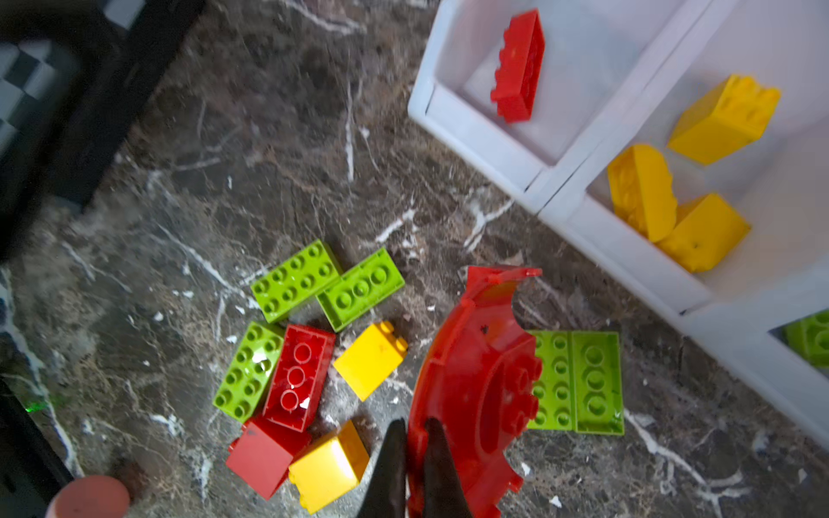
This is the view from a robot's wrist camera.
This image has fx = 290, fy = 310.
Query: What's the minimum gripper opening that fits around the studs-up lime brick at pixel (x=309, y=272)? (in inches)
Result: 1.3in
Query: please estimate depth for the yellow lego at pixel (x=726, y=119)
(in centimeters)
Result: 18.7cm
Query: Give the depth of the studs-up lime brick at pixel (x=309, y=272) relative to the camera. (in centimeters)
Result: 22.1cm
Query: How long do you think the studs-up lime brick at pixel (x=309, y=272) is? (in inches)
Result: 2.5in
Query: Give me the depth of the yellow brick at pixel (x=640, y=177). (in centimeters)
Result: 19.4cm
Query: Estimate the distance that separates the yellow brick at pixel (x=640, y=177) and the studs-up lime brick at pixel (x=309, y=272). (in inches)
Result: 9.4in
